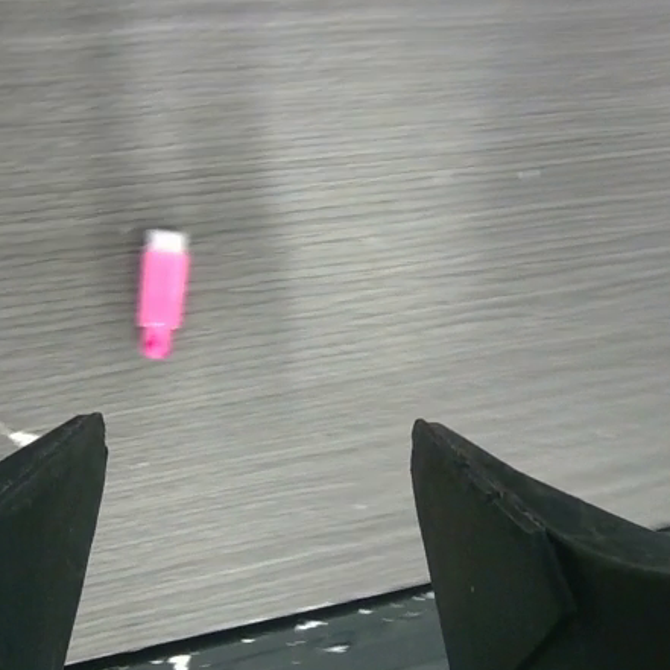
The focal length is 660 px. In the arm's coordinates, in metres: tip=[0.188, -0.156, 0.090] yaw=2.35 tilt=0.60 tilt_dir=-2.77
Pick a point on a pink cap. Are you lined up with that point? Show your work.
Pink cap: pixel (161, 289)
Going straight down, the gripper lands at: (198, 333)
Offset right in the picture ≈ -0.013 m
Offset up in the picture ≈ 0.020 m
Picture right, in the arm's axes = (cos(yaw), sin(yaw)) = (cos(2.35), sin(2.35)) = (-0.703, 0.711)
Picture up, in the arm's axes = (-sin(yaw), cos(yaw)) = (-0.711, -0.703)
Move = offset right · picture right + offset up · picture up = -0.013 · (-0.703, 0.711) + 0.020 · (-0.711, -0.703) = (-0.005, -0.023) m
Target = tip + move = (0.188, -0.156) + (-0.005, -0.023) = (0.183, -0.179) m
Length of the move = √((-0.005)² + (-0.023)²) = 0.024 m
Lined up (within 0.02 m)? 0.024 ≥ 0.02, so no
